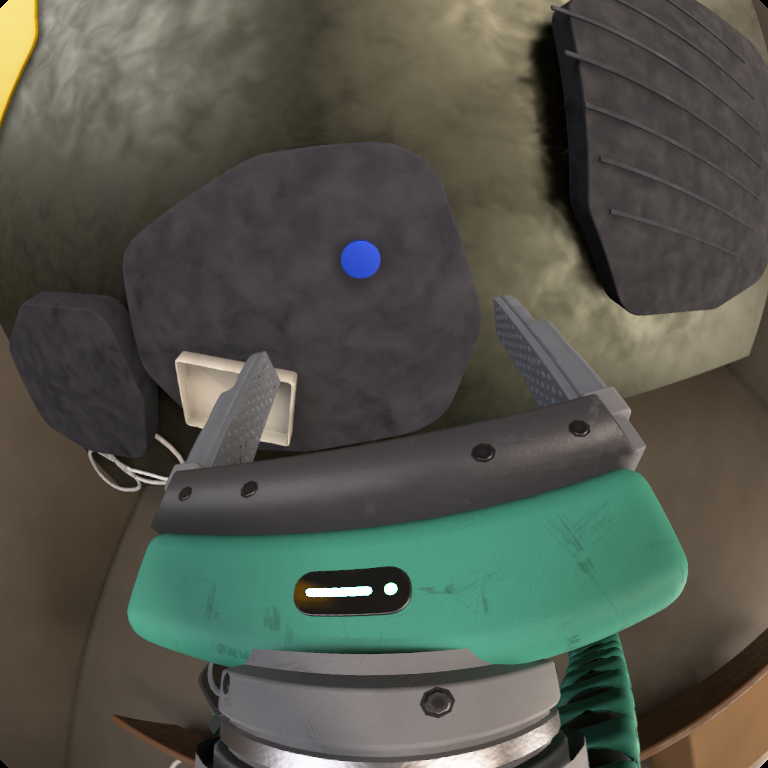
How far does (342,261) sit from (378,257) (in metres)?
0.040

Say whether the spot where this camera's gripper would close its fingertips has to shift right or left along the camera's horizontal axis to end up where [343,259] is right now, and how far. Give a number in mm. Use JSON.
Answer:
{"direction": "left", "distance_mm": 43}

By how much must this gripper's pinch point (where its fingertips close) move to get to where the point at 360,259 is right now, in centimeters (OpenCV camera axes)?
(-2.4, -11.7, 18.7)

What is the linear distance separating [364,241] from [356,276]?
1.64 inches

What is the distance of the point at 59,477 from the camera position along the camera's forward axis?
3.494 feet

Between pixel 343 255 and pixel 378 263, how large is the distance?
40 millimetres

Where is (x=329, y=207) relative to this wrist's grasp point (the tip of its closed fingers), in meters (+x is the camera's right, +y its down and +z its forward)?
(-0.056, -0.169, 0.158)

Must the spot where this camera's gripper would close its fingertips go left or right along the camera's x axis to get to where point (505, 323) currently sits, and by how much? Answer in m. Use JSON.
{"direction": "right", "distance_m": 0.053}

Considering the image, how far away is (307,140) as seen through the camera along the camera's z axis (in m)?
0.313

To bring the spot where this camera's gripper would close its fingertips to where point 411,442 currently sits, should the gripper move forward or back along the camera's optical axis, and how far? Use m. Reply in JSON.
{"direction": "back", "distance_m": 0.086}

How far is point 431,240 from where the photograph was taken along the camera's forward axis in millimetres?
335

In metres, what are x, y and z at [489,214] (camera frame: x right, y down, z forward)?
(0.141, -0.226, 0.376)

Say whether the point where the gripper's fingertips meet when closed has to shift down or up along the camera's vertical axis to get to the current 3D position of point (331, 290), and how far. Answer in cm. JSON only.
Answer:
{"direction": "up", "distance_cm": 9.0}

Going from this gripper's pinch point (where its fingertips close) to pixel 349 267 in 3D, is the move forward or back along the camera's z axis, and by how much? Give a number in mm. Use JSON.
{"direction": "forward", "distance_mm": 192}

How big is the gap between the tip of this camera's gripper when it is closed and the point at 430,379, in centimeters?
30.7

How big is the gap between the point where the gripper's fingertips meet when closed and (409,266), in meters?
0.234

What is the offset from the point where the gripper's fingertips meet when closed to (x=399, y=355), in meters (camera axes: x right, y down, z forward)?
(0.023, -0.017, 0.274)

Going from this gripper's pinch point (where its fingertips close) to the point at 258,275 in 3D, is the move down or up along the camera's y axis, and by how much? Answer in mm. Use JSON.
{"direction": "up", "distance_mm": 109}

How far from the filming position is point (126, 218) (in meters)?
0.339

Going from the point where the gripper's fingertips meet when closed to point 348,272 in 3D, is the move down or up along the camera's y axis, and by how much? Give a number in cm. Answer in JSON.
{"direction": "up", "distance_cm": 10.5}
